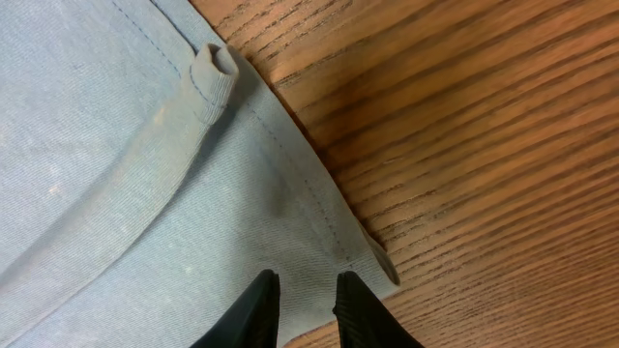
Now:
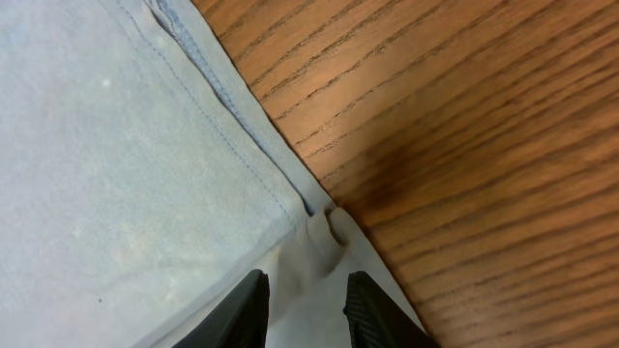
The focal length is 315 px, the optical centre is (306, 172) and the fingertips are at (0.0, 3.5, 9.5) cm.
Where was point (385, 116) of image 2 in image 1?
out of view
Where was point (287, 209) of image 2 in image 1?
[177, 64]
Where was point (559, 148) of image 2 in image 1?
out of view
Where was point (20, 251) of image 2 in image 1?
out of view
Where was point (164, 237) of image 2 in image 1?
[31, 115]
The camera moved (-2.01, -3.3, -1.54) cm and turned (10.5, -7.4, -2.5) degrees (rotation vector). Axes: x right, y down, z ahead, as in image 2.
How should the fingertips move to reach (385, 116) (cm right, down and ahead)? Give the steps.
Same point in image 1: out of view, so can't triangulate
Depth by eye ≈ 12.0 cm
Right of the camera = (x - centre x) · depth / focal length = (385 - 306) · 12.0 / 315 = 3.0 cm
Down from the camera = (y - centre y) · depth / focal length = (116 - 172) · 12.0 / 315 = -2.1 cm
Offset = (right, down, depth) - fingertips = (3.0, -2.1, 12.0) - (0.0, 3.5, 9.5) = (3.0, -5.6, 2.5) cm
Is that point where the fingertips would close? no
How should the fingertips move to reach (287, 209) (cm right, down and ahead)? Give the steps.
Same point in image 1: (177, 64)
Lens distortion: small
Without the rotation = (177, 64) rotated by (-10.5, 7.4, 2.5) degrees = (230, 124)
Disparity in y = 124 - 209 = -85 px
Pixels from centre = 124 - 172 = -48 px
Depth = (focal length · move down - pixels from centre · move ahead) / disparity = (315 · (-3.3) - (-48) · (-1.54)) / (-85) = (-1039.5 - 73.92) / (-85) = -1113.42 / (-85) = 13.1 cm
Right of the camera = (x - centre x) · depth / focal length = (287 - 306) · 13.1 / 315 = -0.8 cm
Down from the camera = (y - centre y) · depth / focal length = (209 - 172) · 13.1 / 315 = 1.5 cm
Offset = (right, down, depth) - fingertips = (-0.8, 1.5, 13.1) - (0.0, 3.5, 9.5) = (-0.8, -2.0, 3.6) cm
Is that point where the fingertips would close? no
